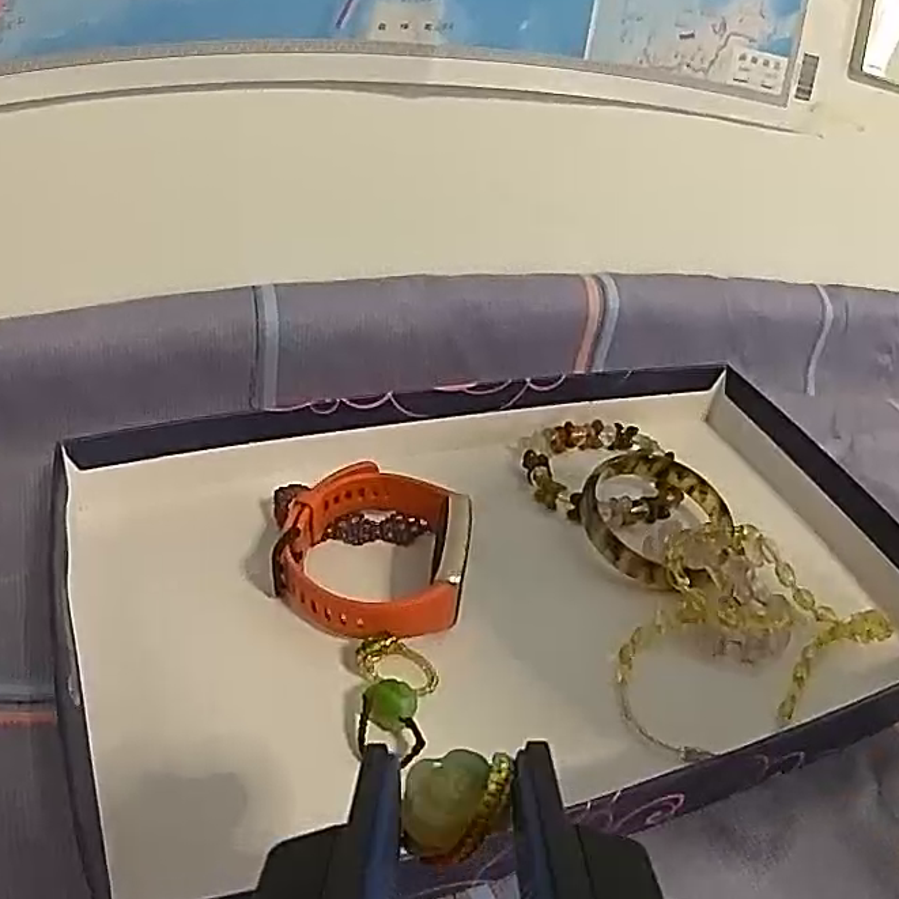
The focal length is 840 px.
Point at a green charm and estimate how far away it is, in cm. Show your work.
Position in the image: (441, 794)
Edges: (446, 755), (446, 852)
Size in pixels = 852 - 755 = 97 px
Real size ≈ 1.4 cm
Depth = focal length × real size / size in pixels = 840 × 1.4 / 97 = 12.1 cm
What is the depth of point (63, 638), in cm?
21.4
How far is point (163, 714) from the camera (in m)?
0.23
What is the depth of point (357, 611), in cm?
25.0
